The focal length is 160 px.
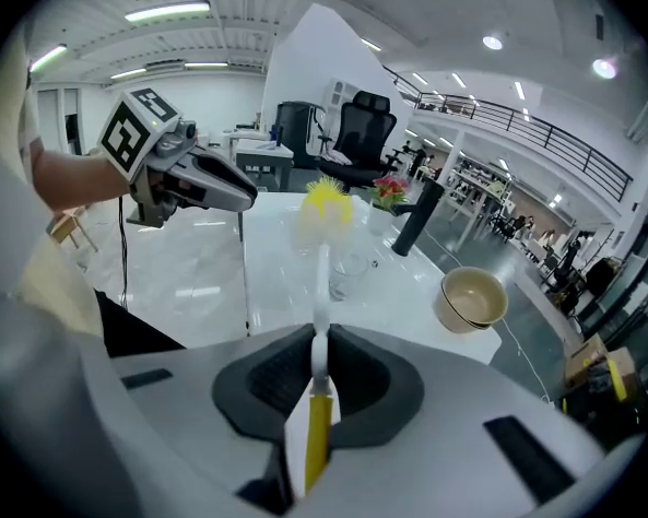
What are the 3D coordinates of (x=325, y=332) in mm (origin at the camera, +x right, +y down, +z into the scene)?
(1, 48, 102)

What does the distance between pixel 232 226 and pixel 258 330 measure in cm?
162.5

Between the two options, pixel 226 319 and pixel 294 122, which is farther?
pixel 294 122

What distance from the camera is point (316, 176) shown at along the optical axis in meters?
2.376

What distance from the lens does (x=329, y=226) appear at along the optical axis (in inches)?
5.51

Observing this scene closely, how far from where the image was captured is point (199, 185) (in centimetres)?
13.9

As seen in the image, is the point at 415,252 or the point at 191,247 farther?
the point at 191,247

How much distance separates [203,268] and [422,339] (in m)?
1.374

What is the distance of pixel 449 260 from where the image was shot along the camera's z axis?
1.511 metres

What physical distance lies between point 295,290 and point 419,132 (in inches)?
267.06

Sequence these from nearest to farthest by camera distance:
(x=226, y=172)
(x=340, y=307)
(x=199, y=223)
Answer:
1. (x=226, y=172)
2. (x=340, y=307)
3. (x=199, y=223)

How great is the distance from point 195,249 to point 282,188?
91.0cm

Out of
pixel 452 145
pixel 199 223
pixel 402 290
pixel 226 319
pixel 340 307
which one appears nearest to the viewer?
pixel 340 307

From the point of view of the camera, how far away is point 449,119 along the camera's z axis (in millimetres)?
3342

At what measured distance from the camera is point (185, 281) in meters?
0.974

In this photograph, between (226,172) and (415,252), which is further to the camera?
(415,252)

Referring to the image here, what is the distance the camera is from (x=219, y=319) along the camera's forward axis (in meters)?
0.878

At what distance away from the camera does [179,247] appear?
1159mm

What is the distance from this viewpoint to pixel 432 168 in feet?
14.546

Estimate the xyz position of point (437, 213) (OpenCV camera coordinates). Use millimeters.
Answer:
(1988, -763, 2478)

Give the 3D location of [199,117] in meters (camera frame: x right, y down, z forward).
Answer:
(-3.324, -3.663, 2.810)

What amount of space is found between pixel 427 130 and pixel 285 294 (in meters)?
6.906

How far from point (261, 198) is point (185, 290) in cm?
98.9
